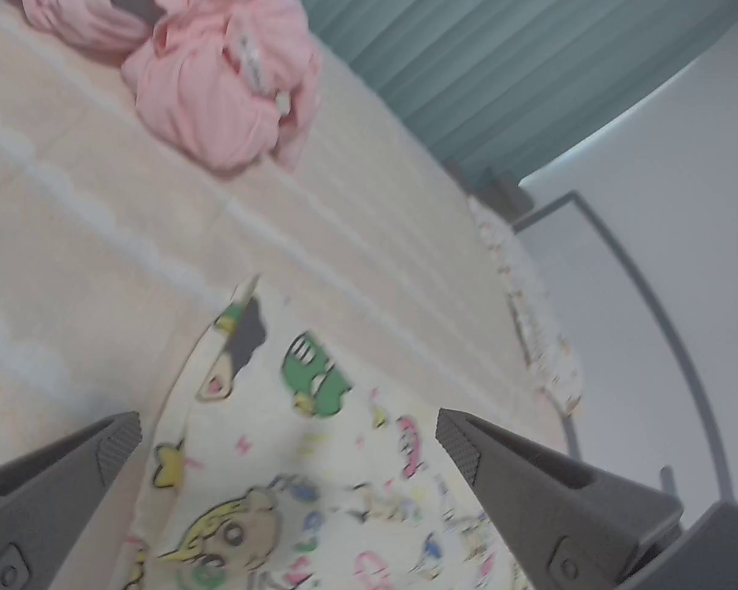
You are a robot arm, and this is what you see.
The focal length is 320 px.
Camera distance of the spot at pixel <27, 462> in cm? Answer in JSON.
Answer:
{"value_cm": 3.7}
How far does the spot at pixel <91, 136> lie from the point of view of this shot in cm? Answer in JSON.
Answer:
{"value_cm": 12.1}
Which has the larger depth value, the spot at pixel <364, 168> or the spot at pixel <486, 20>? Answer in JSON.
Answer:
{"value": "spot at pixel <486, 20>"}
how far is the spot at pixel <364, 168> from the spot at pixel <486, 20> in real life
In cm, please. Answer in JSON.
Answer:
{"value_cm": 123.5}
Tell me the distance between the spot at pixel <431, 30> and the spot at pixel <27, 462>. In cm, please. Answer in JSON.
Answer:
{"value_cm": 157.5}
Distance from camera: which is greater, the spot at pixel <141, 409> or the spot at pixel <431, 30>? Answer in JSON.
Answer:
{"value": "spot at pixel <431, 30>"}
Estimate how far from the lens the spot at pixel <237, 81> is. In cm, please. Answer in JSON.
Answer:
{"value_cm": 17.8}
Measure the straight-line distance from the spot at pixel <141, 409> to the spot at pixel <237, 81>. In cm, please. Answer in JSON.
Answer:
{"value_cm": 21.4}
